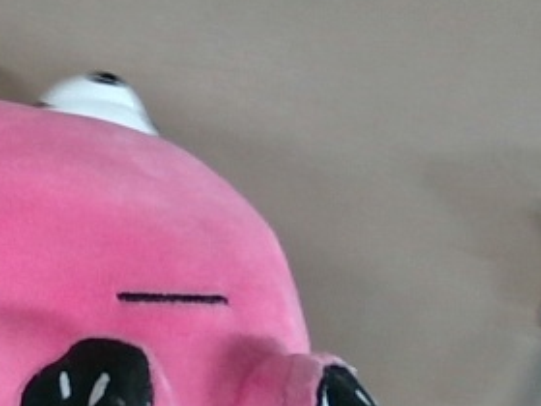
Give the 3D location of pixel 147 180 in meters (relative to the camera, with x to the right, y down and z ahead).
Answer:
(-0.036, -0.006, 0.215)

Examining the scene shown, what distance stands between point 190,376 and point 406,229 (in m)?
0.539

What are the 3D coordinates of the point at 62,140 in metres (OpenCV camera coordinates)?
(-0.063, -0.019, 0.220)

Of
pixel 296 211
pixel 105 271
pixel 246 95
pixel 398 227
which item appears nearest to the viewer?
pixel 105 271

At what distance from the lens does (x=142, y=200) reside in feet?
0.679

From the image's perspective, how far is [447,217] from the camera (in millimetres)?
727

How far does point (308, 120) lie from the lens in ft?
2.057

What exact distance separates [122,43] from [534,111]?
1.366 ft

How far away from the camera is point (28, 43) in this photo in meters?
0.499

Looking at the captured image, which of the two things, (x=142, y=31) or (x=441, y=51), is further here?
(x=441, y=51)

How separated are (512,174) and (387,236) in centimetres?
15.1

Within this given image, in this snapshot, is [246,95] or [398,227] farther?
[398,227]

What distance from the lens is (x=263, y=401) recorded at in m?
0.182

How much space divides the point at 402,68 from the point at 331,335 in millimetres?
242

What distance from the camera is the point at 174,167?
0.742 feet

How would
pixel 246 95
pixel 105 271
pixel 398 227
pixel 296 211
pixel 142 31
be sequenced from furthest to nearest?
pixel 398 227 → pixel 296 211 → pixel 246 95 → pixel 142 31 → pixel 105 271

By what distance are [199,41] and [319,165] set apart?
15.1 centimetres

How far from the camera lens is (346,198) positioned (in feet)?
2.177

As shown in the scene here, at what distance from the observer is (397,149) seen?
0.679 meters

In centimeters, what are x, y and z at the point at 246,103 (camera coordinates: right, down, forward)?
(-2.0, -7.8, 59.5)

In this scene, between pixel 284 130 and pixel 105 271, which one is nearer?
pixel 105 271

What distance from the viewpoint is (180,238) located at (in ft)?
0.663

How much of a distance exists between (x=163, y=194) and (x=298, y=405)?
0.071 metres
